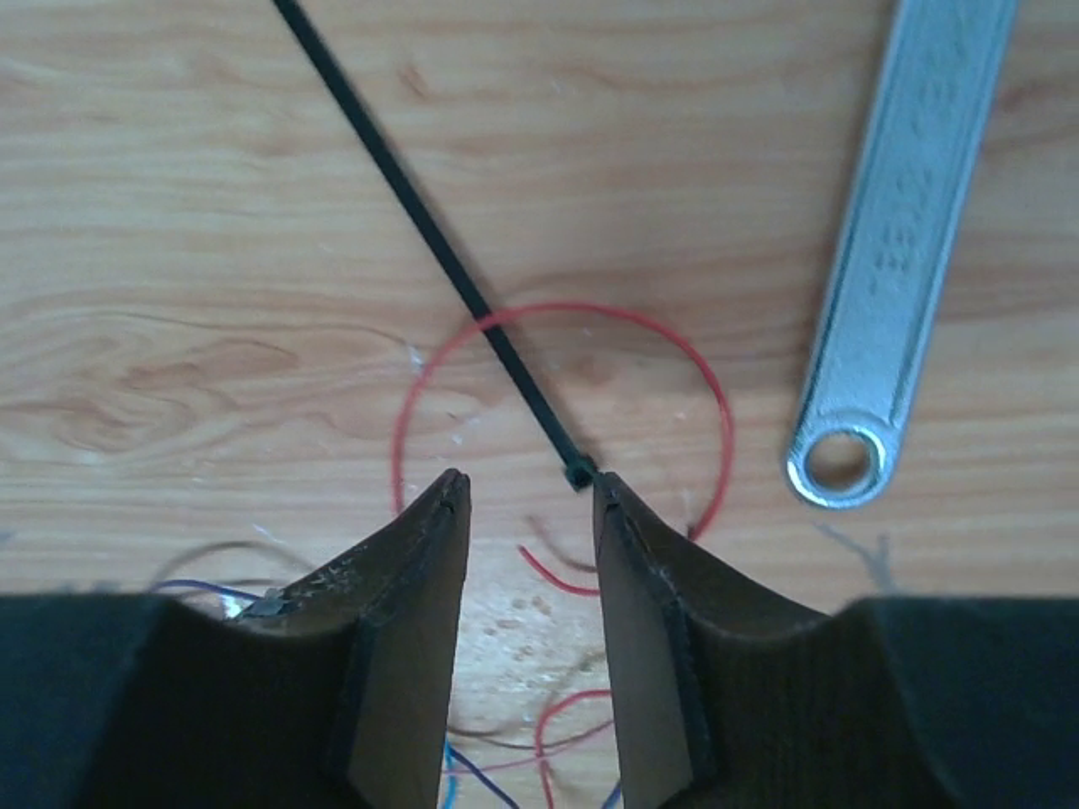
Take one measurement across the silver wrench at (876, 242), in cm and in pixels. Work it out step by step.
Actual size ≈ 2.5 cm
Edges: (838, 233), (947, 261)
Size in the image = √((947 − 838)² + (261 − 233)²) = 113 px
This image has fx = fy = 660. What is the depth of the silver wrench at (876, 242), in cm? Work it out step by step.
Distance from the camera = focal length × actual size ÷ size in the image = 660 × 2.5 ÷ 113 = 14.6 cm
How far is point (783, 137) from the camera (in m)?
0.150
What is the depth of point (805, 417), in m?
0.161
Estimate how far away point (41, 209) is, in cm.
17.6
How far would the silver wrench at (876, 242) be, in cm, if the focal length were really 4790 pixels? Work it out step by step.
Distance from the camera = focal length × actual size ÷ size in the image = 4790 × 2.5 ÷ 113 = 106.0 cm
